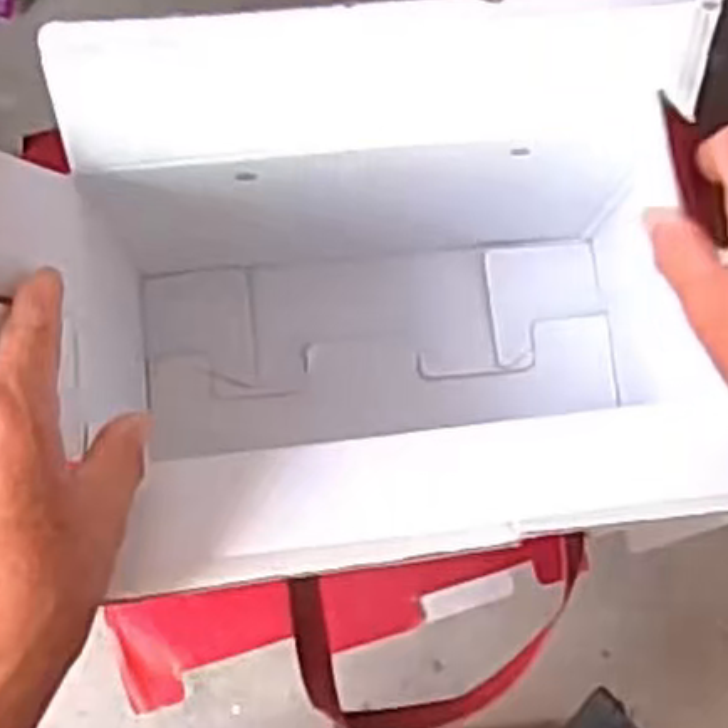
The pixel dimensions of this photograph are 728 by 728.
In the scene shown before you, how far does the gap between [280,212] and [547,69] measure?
23.6 centimetres

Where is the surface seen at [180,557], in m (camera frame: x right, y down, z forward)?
(-0.063, 0.066, 0.423)

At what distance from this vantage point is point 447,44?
0.444m

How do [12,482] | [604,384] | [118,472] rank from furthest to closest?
[604,384], [118,472], [12,482]

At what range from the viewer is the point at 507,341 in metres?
0.665

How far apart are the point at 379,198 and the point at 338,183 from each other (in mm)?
25

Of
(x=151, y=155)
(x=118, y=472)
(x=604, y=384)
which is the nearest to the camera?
(x=118, y=472)

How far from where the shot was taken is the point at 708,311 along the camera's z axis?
0.410 metres

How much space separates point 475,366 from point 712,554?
20.9 cm

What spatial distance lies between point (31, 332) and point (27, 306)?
1.8cm

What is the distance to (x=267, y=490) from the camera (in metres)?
0.452

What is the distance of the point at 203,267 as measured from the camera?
0.665 meters

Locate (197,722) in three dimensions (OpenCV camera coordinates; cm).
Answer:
(-9.6, 20.6, 71.9)

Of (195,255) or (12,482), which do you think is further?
(195,255)

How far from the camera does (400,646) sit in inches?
29.15

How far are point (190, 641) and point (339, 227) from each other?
0.775 ft

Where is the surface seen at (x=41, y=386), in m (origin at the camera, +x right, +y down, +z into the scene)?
(-0.105, 0.007, 0.396)

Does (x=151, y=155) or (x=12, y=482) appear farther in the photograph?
(x=151, y=155)

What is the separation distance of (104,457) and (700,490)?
8.25 inches

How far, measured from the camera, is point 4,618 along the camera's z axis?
35.5 cm

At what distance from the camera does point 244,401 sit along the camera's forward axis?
2.152 feet

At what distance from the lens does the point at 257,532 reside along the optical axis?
1.418 ft
